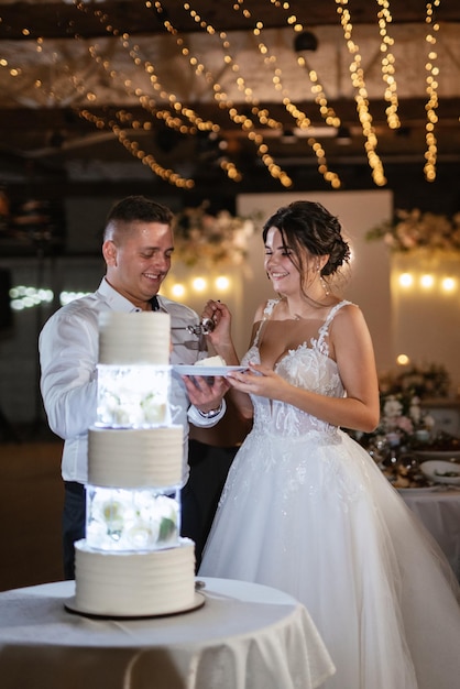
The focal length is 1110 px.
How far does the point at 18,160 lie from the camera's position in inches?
580

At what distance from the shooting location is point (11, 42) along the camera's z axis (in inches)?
358

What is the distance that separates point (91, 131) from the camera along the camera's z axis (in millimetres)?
12094

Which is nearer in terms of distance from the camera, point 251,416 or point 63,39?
point 251,416

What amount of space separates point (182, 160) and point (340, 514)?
1230 cm

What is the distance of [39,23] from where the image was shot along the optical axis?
26.5ft

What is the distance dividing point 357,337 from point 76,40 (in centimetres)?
645

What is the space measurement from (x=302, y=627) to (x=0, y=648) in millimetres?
623

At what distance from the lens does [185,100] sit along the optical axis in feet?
32.9

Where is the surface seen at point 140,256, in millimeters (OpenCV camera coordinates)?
(-276, -270, 3426)

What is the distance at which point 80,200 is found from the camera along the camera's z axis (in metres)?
16.1

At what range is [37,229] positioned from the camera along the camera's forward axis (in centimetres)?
1564

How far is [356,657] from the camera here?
3.16 m

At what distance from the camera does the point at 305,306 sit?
365 cm

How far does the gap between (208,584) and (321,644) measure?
1.11 ft

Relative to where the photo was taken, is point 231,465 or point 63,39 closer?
point 231,465

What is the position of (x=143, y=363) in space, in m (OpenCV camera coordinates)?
(-0.18, 0.04, 2.32)

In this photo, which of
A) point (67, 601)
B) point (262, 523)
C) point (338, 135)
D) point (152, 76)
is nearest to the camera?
point (67, 601)

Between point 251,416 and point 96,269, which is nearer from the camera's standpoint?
point 251,416

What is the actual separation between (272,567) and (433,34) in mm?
6850

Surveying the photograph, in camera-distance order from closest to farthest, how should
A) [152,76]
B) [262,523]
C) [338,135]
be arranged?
[262,523] → [152,76] → [338,135]

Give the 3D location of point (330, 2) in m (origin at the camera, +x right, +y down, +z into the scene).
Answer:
(0.68, -2.29, 7.46)

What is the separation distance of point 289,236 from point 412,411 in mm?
2207
